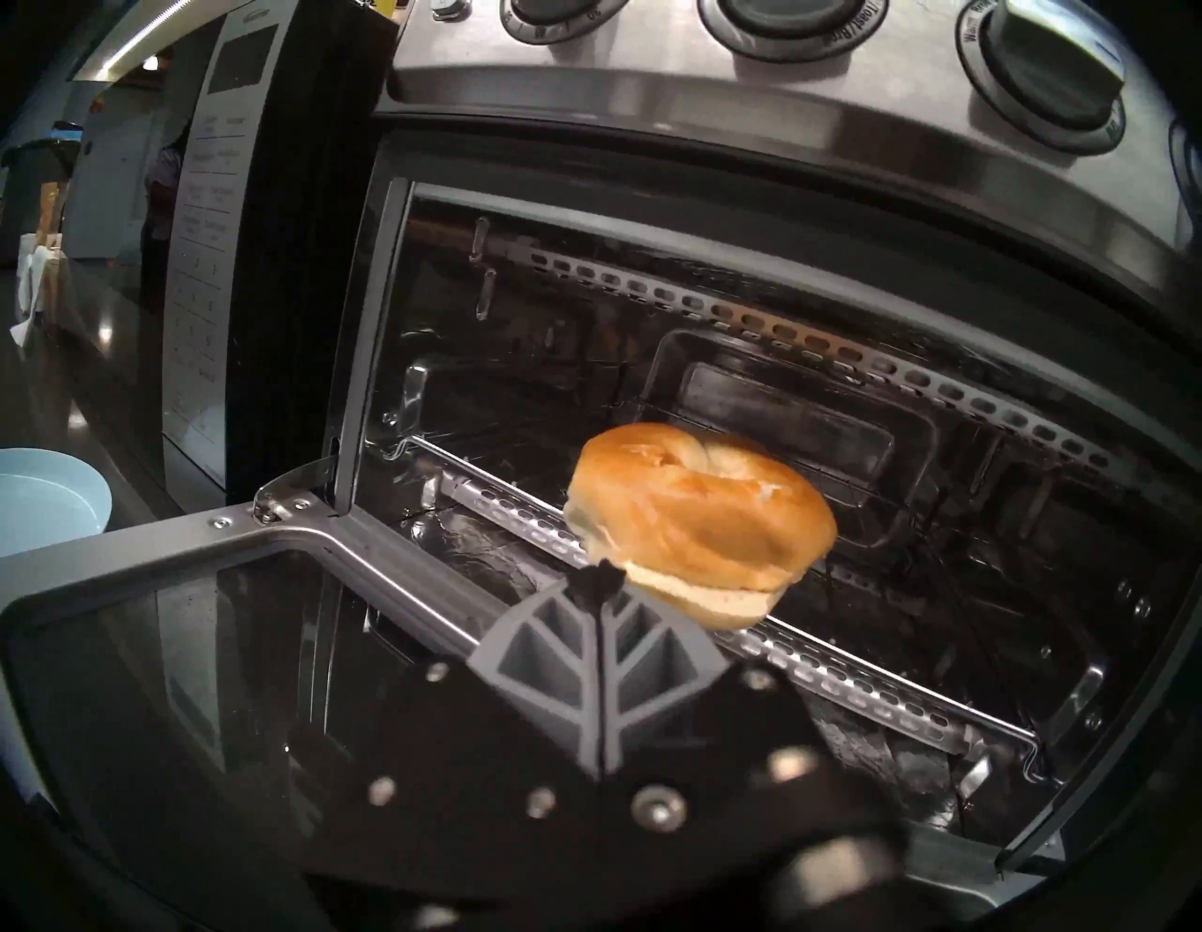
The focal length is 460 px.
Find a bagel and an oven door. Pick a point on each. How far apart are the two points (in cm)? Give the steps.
Bagel: pixel (698, 521), depth ≈ 12.7 cm
Oven door: pixel (195, 552), depth ≈ 15.6 cm
Offset in the image plane ≈ 18.6 cm
Depth offset = 15.6 - 12.7 = 2.9 cm
Straight-line distance = √(offset in the image plane² + depth offset²) = √(18.6² + 2.9²) = 18.8 cm
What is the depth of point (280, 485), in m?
0.199
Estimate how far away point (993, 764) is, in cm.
15.1
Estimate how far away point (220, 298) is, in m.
0.185
